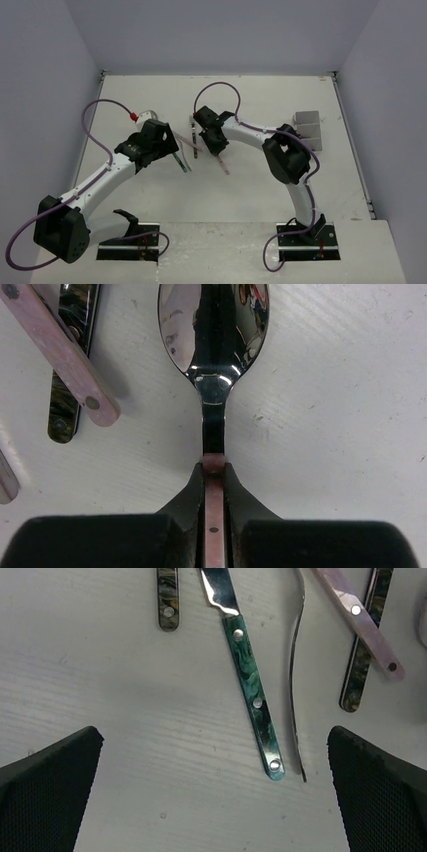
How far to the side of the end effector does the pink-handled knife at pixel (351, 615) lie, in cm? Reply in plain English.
Should be 8.7 centimeters to the right.
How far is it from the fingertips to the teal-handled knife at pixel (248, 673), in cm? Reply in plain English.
Looks like 10.5 centimeters.
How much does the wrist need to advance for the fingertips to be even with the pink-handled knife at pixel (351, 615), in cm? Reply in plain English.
Something like 11.8 centimeters.
